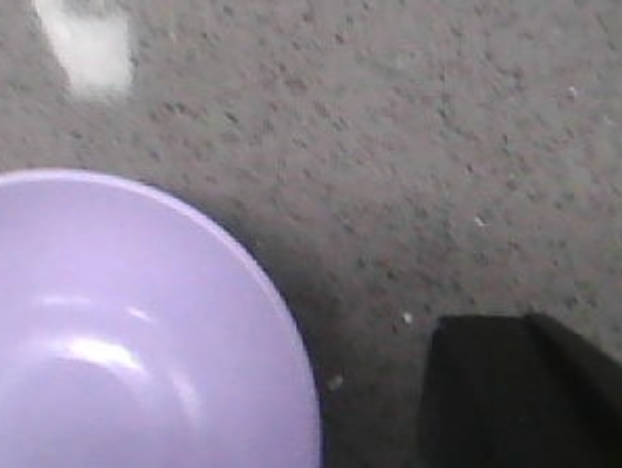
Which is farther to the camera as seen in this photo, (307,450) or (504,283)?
(504,283)

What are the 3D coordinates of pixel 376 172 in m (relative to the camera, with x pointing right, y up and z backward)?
(0.021, 0.020, -0.346)

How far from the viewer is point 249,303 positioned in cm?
26.5

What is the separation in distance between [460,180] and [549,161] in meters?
0.031

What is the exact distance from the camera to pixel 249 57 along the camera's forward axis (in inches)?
13.95

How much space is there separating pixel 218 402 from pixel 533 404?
0.181 metres

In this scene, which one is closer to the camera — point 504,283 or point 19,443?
point 19,443

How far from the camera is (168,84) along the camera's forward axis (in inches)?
13.65

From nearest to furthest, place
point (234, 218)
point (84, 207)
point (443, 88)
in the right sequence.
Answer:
point (84, 207), point (234, 218), point (443, 88)

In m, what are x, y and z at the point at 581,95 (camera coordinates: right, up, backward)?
(0.091, 0.048, -0.368)

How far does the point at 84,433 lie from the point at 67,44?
136 mm

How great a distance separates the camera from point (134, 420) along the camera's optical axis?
28.6cm

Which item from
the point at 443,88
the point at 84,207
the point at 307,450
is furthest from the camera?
the point at 443,88

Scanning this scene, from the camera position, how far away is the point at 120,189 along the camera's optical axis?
268 mm

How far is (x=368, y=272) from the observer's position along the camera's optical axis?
33.4 centimetres

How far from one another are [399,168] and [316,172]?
28 millimetres

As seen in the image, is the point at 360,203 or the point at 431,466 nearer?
the point at 431,466

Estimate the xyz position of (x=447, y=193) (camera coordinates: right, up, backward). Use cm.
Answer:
(4.4, 1.4, -34.7)

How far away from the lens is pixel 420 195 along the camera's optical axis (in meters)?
0.346

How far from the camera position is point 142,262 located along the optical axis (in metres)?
0.279

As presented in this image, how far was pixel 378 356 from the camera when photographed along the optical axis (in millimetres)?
325

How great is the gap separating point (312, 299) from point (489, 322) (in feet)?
0.697

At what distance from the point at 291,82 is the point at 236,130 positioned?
0.027m
